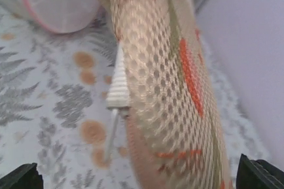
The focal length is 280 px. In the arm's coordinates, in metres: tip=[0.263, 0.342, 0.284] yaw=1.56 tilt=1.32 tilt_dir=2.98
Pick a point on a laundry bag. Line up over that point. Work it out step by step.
Laundry bag: pixel (156, 82)
Spot straight below the gripper: (145, 178)
Offset right in the picture: about -0.014 m (measured in the arm's xy plane; from this camera angle, the point appears right of the landing spot)
Offset up in the picture: about 0.012 m
Picture right, in the arm's axes = (cos(yaw), sin(yaw)) = (cos(1.56), sin(1.56)) = (0.011, 1.000)
Picture up, in the arm's axes = (-sin(yaw), cos(yaw)) = (-1.000, 0.011)
Move = offset right * picture right + offset up * picture up = -0.014 * (0.011, 1.000) + 0.012 * (-1.000, 0.011) = (-0.012, -0.014) m
Target = tip + move = (0.263, 0.342) + (-0.012, -0.014) = (0.251, 0.328) m
Distance to move = sqrt((-0.012)^2 + (-0.014)^2) = 0.018 m
Lined up to begin with (within 0.02 m)? 0.018 < 0.02, so yes
